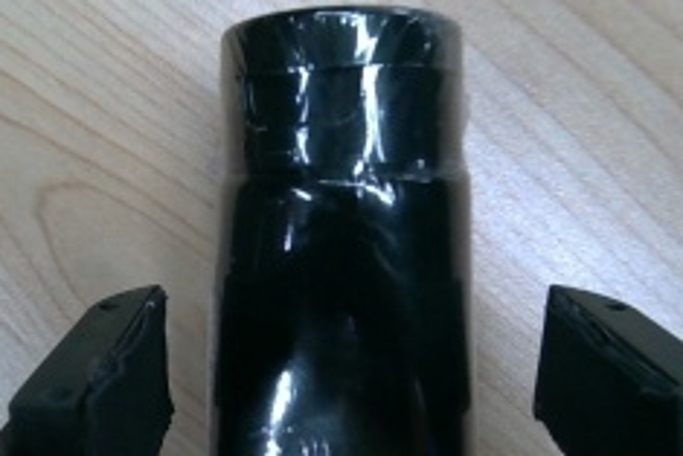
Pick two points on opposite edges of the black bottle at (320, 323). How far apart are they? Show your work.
Real size ~ 3.5 cm
Endpoints: (219, 323), (466, 323)
Apparent size = 466 - 219 = 247 px
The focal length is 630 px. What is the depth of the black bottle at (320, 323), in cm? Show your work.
Depth = focal length * real size / apparent size = 630 * 3.5 / 247 = 8.9 cm
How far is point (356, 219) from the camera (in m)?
0.085
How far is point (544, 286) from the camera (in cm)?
12.4
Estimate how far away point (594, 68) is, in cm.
12.2
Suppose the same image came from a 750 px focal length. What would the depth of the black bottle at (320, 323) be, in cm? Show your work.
Depth = focal length * real size / apparent size = 750 * 3.5 / 247 = 10.6 cm
